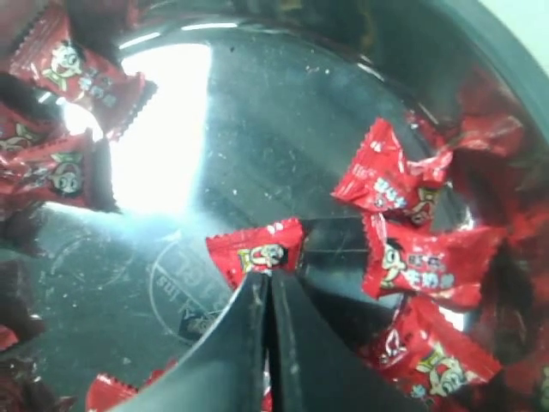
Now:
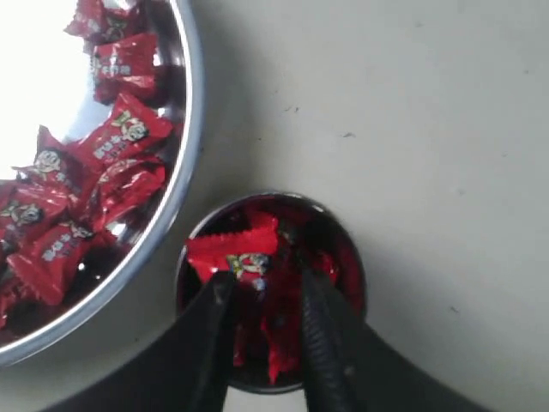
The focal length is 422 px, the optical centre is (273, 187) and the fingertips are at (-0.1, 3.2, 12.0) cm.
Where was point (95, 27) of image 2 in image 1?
[396, 201]
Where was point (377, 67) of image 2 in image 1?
out of view
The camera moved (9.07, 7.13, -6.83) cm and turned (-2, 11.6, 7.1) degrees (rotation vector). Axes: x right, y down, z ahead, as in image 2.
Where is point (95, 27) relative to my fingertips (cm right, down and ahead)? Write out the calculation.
Match in image 1: (396, 201)
Lens distortion: small
With the camera's turn undone = (396, 201) rotated by (2, -11.6, -7.1) degrees = (307, 176)
Disparity in x = 307 - 95 = 212 px
Pixels from centre = 307 - 273 = 34 px
Depth = (focal length · move right - pixels from centre · move ahead) / disparity = (422 · 9.07 - 34 · (-6.83)) / 212 = (3827.54 - (-232.22)) / 212 = 4059.76 / 212 = 19.1 cm
Right of the camera = (x - centre x) · depth / focal length = (95 - 273) · 19.1 / 422 = -8.1 cm
Down from the camera = (y - centre y) · depth / focal length = (27 - 187) · 19.1 / 422 = -7.2 cm
Offset = (right, down, depth) - fingertips = (-8.1, -7.2, 19.1) - (-0.1, 3.2, 12.0) = (-8.0, -10.4, 7.1) cm
Is that point where the fingertips would close? no
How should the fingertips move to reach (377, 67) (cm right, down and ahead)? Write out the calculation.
Match in image 1: out of view, so can't triangulate
Depth by eye ≈ 22.7 cm
Right of the camera = (x - centre x) · depth / focal length = (377 - 273) · 22.7 / 422 = 5.6 cm
Down from the camera = (y - centre y) · depth / focal length = (67 - 187) · 22.7 / 422 = -6.5 cm
Offset = (right, down, depth) - fingertips = (5.6, -6.5, 22.7) - (-0.1, 3.2, 12.0) = (5.7, -9.7, 10.7) cm
Is that point where the fingertips would close? no
